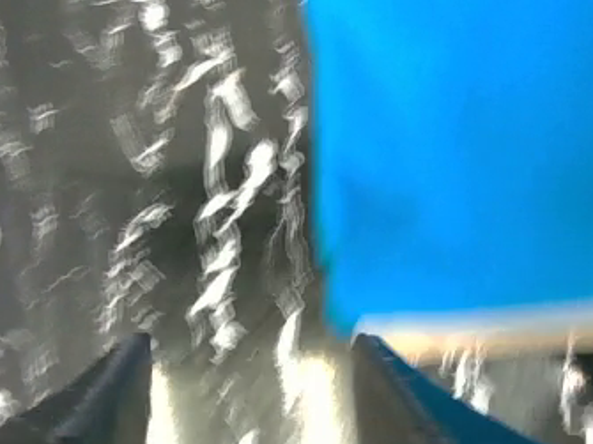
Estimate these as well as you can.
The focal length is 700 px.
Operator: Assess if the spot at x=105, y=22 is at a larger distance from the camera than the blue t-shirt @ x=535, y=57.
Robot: yep
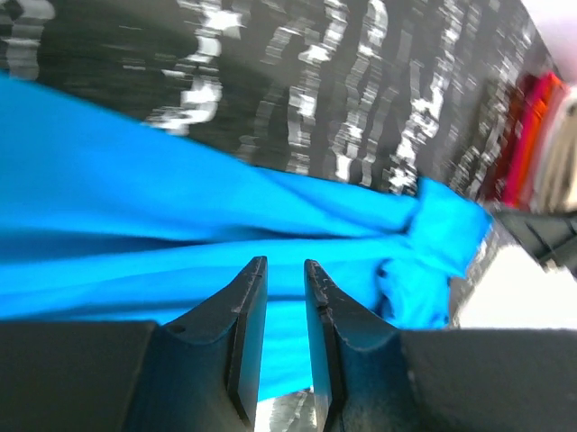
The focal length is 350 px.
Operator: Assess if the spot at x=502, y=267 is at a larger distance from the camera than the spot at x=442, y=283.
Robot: yep
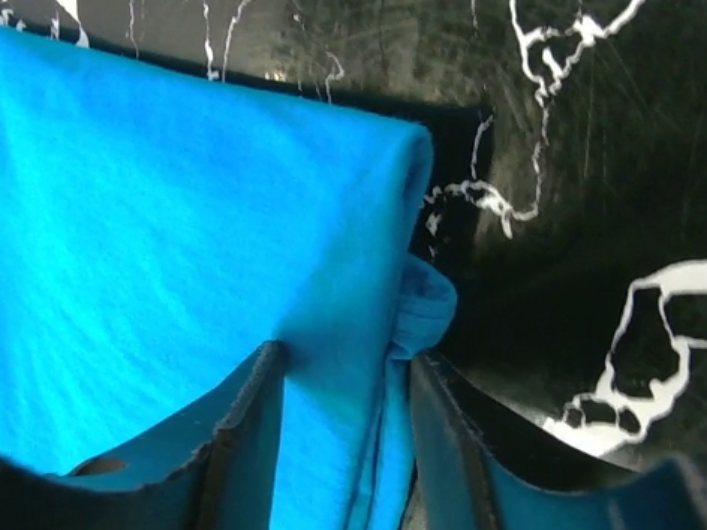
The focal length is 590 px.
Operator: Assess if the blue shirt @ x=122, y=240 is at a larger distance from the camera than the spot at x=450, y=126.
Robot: yep
